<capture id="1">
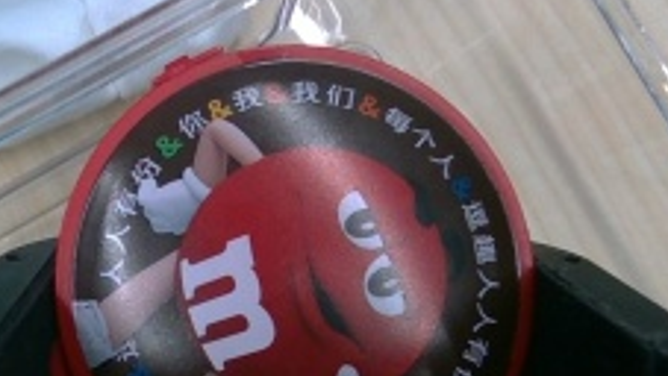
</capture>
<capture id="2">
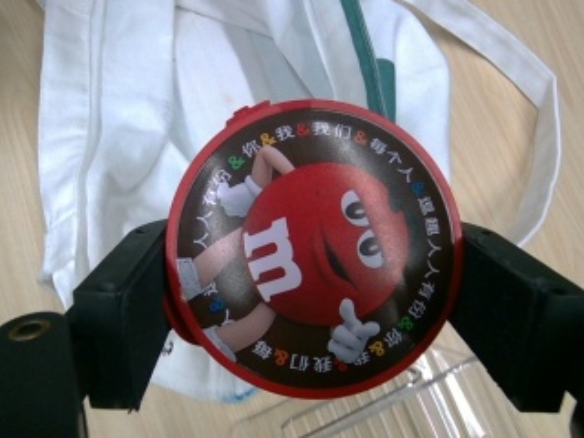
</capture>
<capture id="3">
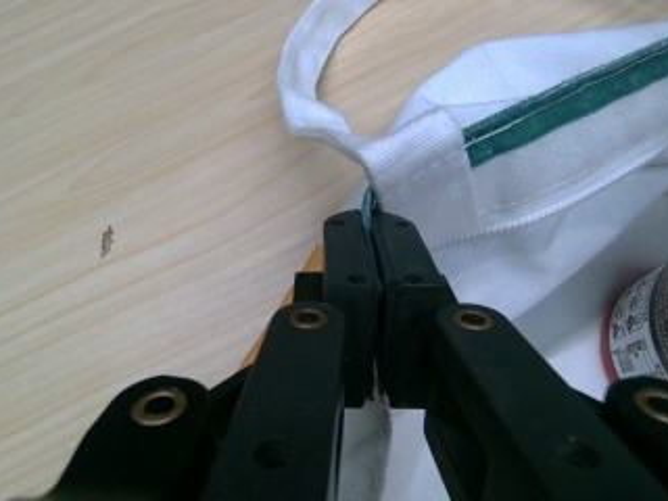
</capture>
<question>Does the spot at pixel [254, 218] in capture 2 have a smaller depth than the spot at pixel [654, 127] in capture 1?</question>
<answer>Yes</answer>
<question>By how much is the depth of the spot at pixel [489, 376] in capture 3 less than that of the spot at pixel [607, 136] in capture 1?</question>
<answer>131 mm</answer>
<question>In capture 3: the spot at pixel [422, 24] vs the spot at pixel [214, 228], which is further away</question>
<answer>The spot at pixel [422, 24]</answer>
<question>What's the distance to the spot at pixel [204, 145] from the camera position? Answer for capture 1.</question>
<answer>73 mm</answer>
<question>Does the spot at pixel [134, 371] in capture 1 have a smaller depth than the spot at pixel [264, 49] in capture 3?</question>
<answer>Yes</answer>
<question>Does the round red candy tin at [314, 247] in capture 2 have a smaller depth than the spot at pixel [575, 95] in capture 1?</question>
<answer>Yes</answer>
